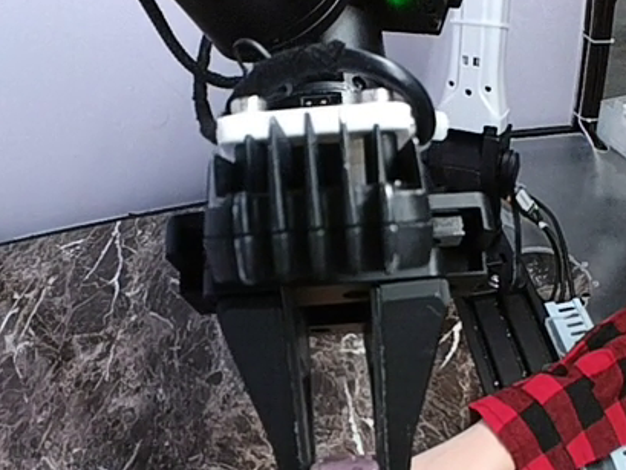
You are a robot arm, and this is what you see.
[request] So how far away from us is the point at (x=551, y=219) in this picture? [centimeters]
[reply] It's 54.5 centimetres away.
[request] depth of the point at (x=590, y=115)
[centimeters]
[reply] About 70.1 centimetres.
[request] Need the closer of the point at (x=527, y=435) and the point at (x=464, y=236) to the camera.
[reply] The point at (x=464, y=236), it seems.
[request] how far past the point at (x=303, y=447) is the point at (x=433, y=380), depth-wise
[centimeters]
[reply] Close to 30.1 centimetres.
